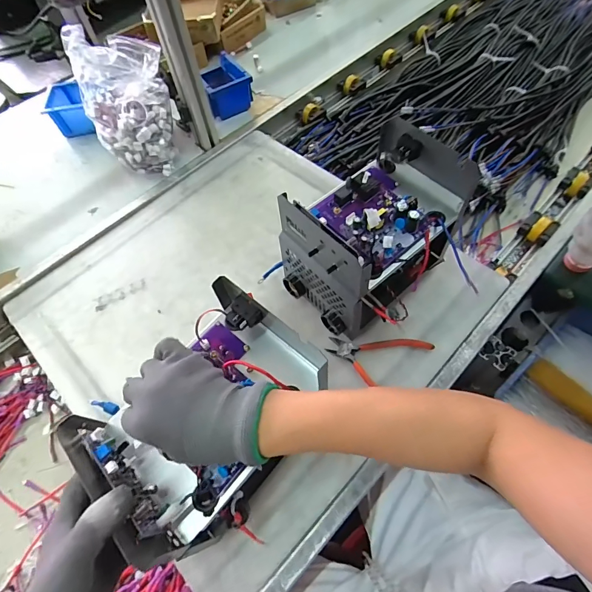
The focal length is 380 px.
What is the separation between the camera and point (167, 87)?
720 mm

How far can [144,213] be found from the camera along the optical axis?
2.387ft

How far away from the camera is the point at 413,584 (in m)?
0.44

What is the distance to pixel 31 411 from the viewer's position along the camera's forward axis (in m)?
0.61

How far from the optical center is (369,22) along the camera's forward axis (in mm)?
1041

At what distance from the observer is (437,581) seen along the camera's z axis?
16.59 inches

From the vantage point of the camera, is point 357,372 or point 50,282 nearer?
point 357,372

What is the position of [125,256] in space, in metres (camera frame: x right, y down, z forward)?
(-0.305, -0.071, 0.675)

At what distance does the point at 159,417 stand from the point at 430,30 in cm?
116.4

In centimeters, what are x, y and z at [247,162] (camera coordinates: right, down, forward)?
(-9.9, -27.2, 76.9)

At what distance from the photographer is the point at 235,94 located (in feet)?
2.65

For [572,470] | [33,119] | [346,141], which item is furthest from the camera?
[33,119]

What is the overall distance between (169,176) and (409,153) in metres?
0.49

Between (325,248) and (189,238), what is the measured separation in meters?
0.33

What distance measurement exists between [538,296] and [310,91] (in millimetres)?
668

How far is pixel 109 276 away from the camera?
655 mm

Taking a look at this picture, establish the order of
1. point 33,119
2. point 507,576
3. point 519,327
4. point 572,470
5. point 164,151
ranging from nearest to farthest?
point 572,470, point 507,576, point 519,327, point 164,151, point 33,119

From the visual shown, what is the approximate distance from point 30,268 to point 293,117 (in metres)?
0.63

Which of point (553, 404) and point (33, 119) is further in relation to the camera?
point (33, 119)

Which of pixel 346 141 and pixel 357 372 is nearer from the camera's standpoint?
pixel 357 372

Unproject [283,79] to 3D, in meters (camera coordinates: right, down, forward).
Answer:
(-0.030, -0.530, 0.920)

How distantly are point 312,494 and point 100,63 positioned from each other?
78.4 cm

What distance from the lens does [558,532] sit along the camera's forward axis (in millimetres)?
235
